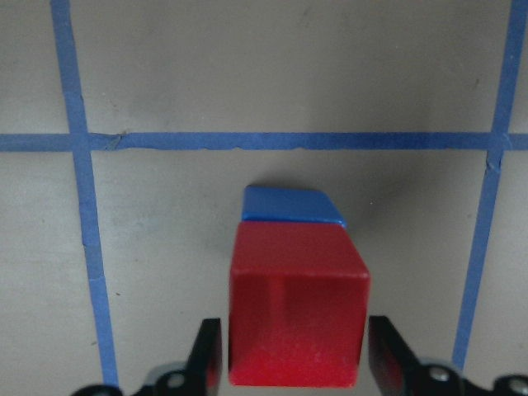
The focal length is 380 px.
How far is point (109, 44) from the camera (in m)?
0.20
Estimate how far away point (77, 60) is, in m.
0.20
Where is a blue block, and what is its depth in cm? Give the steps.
Location: (266, 204)
Endpoints: (243, 203), (335, 208)
Span in pixels = sqrt((335 - 243)**2 + (208 - 203)**2) = 92 px
Real span ~ 4.7 cm
Distance = focal length * real span / span in pixels = 380 * 4.7 / 92 = 19.4 cm
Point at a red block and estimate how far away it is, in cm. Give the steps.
Location: (301, 276)
Endpoints: (230, 303), (366, 306)
Span in pixels = sqrt((366 - 230)**2 + (306 - 303)**2) = 136 px
Real span ~ 4.7 cm
Distance = focal length * real span / span in pixels = 380 * 4.7 / 136 = 13.1 cm
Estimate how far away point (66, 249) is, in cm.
23.0
